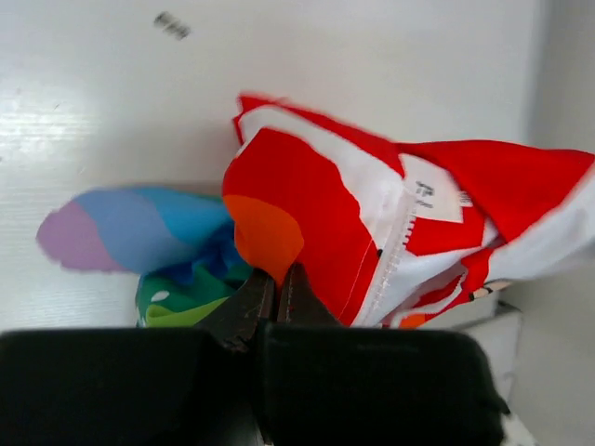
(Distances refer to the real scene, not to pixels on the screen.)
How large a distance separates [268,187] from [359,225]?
4.1cm

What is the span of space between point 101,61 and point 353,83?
0.875ft

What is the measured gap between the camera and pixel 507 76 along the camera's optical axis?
56.1cm

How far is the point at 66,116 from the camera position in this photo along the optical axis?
1.005ft

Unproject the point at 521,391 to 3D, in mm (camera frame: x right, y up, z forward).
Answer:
(436, -322, 703)

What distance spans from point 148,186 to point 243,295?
0.28 m

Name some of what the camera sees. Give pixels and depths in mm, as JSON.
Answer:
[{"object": "white zipper teeth", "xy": [395, 252], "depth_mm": 163}]

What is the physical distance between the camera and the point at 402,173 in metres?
0.18

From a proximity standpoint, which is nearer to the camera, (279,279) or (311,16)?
(279,279)

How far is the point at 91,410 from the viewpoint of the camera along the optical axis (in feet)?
0.10

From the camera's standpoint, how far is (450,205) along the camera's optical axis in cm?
19.2

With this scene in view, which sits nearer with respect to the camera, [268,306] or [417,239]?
[268,306]

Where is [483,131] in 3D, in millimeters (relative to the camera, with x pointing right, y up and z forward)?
(286, 146, 557)

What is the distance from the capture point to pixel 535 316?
673mm

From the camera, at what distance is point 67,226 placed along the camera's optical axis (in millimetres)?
318

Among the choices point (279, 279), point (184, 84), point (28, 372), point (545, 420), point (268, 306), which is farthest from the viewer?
point (545, 420)

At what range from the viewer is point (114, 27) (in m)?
0.31

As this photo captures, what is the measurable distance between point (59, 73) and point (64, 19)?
0.04 m
